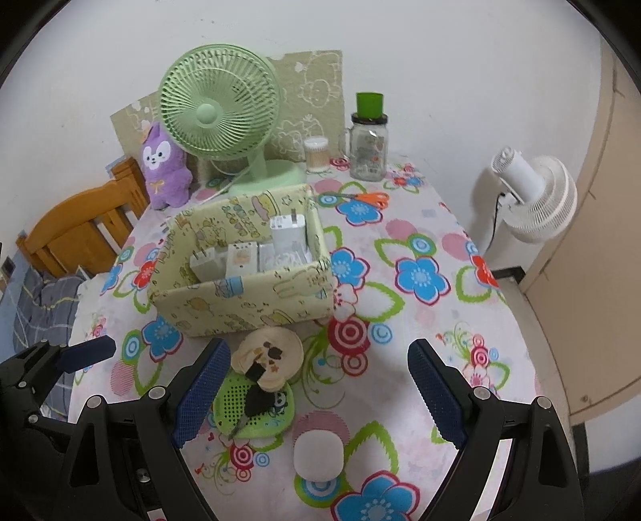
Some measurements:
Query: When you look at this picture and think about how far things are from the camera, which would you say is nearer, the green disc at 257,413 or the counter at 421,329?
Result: green disc
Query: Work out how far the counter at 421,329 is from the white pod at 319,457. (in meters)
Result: 0.184
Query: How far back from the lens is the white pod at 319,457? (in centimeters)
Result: 18.2
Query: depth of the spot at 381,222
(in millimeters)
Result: 400
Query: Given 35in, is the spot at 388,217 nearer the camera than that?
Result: Yes.
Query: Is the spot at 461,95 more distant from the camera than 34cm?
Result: Yes.
